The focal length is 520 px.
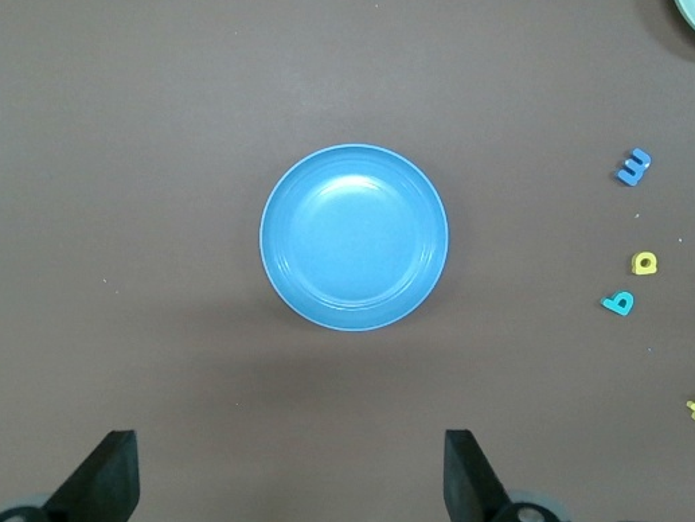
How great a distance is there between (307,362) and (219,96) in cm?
30.6

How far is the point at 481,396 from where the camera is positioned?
0.606 metres

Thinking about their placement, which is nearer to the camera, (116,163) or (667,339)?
(116,163)

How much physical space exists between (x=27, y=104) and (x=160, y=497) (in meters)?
0.465

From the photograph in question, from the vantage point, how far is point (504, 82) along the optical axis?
55.5cm

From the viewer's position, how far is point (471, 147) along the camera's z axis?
564mm

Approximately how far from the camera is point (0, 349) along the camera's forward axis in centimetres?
57.0

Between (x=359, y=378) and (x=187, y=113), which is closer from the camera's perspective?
(x=187, y=113)

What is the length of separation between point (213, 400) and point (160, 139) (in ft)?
0.971

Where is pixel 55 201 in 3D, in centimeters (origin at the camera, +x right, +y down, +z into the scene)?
(-31.8, -6.5, 54.9)

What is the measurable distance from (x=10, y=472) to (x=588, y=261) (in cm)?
70.4

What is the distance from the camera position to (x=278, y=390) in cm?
59.3

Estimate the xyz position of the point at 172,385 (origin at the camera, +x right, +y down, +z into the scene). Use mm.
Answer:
(-199, 141, 586)

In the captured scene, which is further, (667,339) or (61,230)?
(667,339)

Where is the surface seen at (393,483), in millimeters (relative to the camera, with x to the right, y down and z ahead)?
(52, 260, 617)

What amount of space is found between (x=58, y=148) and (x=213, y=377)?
0.301 meters

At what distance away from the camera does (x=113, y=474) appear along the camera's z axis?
13.2 centimetres

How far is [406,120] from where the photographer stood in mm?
556

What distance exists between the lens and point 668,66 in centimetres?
56.1

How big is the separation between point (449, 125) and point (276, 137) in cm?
18.6

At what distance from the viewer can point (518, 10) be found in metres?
0.544
